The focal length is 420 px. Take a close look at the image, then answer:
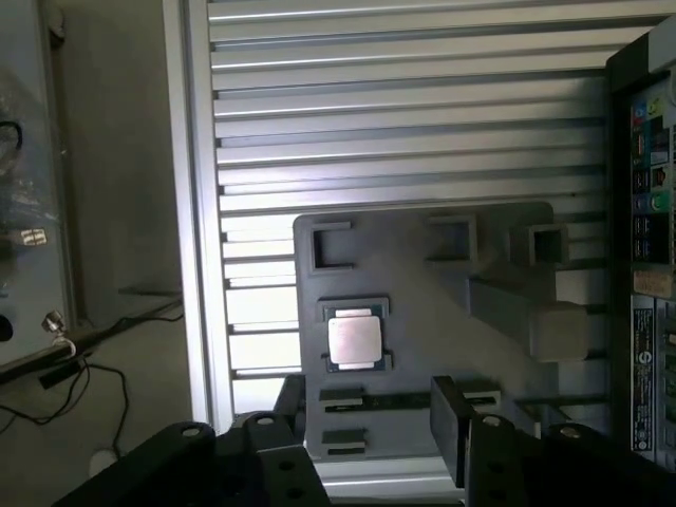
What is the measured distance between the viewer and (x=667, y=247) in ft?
0.961

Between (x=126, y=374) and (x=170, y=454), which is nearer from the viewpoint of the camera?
(x=170, y=454)

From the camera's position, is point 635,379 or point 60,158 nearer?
point 635,379

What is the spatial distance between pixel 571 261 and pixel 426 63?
20.7 cm

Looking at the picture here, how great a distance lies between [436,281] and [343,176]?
0.381 feet

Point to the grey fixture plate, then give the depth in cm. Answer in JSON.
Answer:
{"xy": [423, 274], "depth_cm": 34.4}

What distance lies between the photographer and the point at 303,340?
348mm

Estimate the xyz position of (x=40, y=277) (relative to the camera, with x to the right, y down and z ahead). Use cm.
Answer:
(-76.6, 4.9, 106.1)

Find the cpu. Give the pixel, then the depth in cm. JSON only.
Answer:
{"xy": [355, 338], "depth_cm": 33.2}

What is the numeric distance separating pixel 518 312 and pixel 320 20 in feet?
0.903

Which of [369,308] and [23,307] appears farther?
[23,307]

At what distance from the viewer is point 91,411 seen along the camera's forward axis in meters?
1.206

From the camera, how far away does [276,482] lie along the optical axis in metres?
0.078

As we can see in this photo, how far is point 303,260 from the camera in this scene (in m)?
0.343

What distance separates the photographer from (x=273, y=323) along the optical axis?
355mm

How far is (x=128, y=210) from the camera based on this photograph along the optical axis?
1165mm

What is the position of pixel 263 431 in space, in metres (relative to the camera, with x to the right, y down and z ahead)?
(-0.018, 0.041, 0.099)

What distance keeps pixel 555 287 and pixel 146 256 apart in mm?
1096

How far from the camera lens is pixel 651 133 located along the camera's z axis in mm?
301
